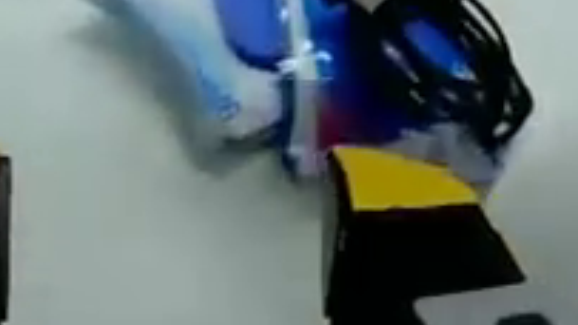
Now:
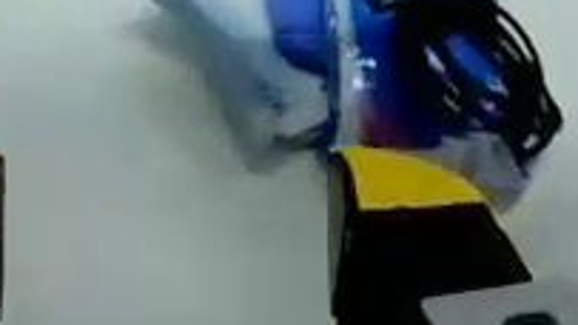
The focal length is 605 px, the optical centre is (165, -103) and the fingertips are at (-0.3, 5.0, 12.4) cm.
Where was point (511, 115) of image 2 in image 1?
[480, 102]
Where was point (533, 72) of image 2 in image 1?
[502, 55]
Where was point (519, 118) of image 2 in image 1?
[489, 105]
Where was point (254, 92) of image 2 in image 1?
[203, 93]
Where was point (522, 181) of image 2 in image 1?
[493, 170]
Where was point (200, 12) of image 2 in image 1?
[142, 14]
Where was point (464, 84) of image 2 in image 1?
[426, 72]
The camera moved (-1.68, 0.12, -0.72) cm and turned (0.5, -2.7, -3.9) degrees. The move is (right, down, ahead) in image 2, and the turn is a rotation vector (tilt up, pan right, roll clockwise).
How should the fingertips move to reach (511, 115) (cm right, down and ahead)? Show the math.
In image 1: (480, 102)
Lens distortion: too large to triangulate
Depth ≈ 24.9 cm
Right of the camera ≈ 17.0 cm
Down from the camera ≈ 10.7 cm
Offset = (right, down, depth) − fingertips = (17.0, 10.7, 24.9) − (-0.3, 5.0, 12.4) = (17.3, 5.7, 12.5) cm
Between the fingers? no
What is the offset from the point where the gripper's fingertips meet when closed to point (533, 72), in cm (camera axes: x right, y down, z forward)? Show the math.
In image 1: (502, 55)
Lens distortion: too large to triangulate
Depth ≈ 27.9 cm
Right of the camera ≈ 20.3 cm
Down from the camera ≈ 9.6 cm
Offset = (right, down, depth) − fingertips = (20.3, 9.6, 27.9) − (-0.3, 5.0, 12.4) = (20.6, 4.6, 15.5) cm
Between the fingers? no
